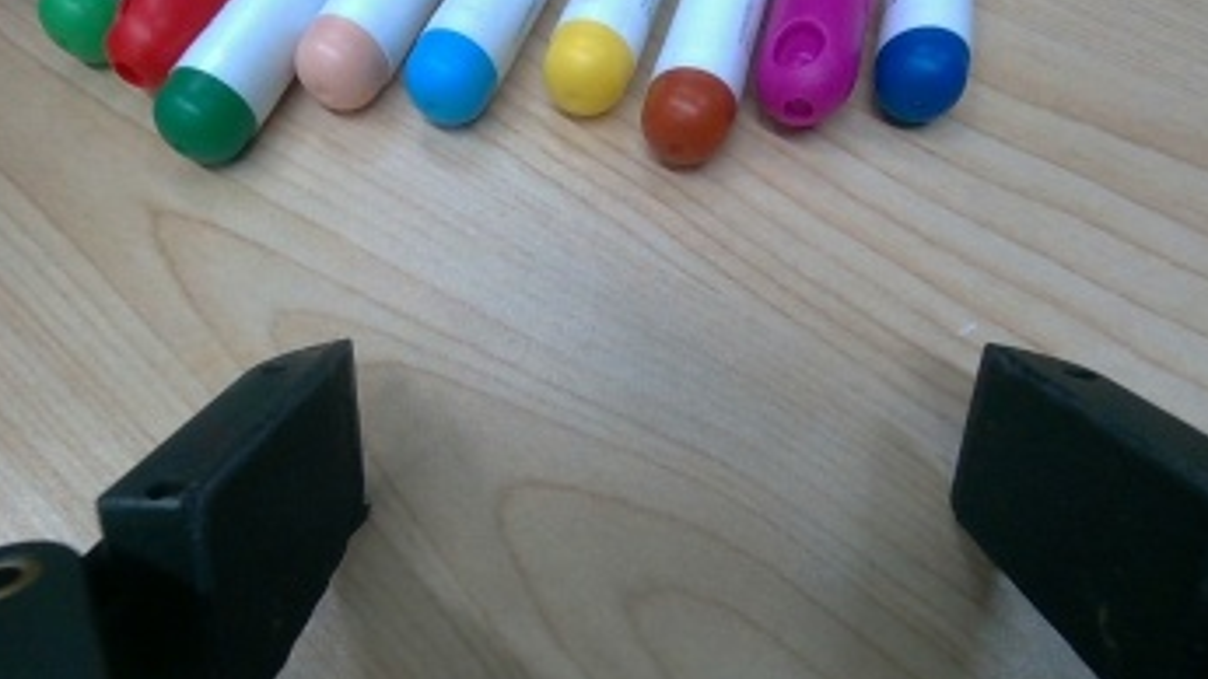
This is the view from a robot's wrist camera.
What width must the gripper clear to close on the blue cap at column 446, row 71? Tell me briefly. Somewhere near 1.4 cm.
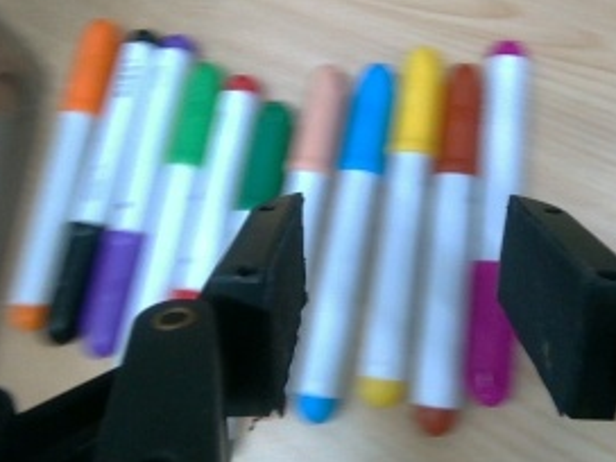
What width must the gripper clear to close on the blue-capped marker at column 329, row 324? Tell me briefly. Somewhere near 1.5 cm.
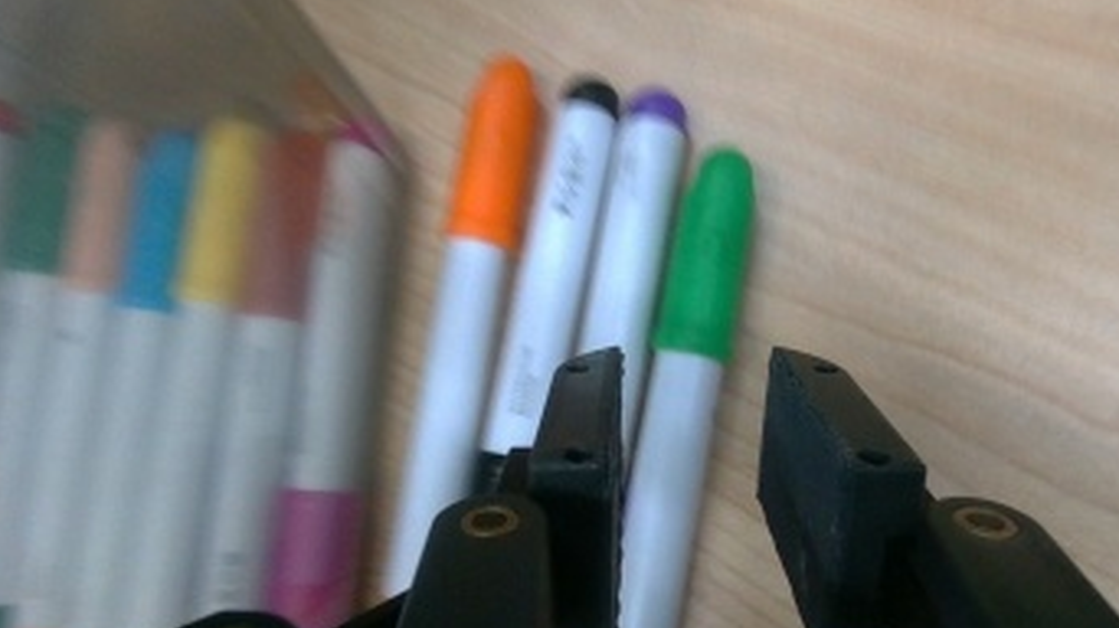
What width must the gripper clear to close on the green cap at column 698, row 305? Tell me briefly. Somewhere near 1.5 cm.
